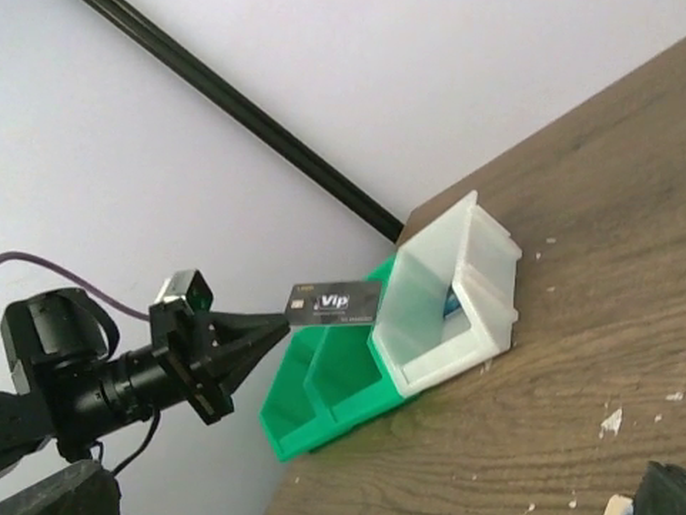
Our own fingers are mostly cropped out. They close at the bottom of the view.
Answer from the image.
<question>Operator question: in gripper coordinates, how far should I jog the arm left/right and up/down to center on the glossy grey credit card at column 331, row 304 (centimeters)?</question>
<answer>left 3.8; down 14.0</answer>
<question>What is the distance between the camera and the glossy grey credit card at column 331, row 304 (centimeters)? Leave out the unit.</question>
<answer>48.6</answer>
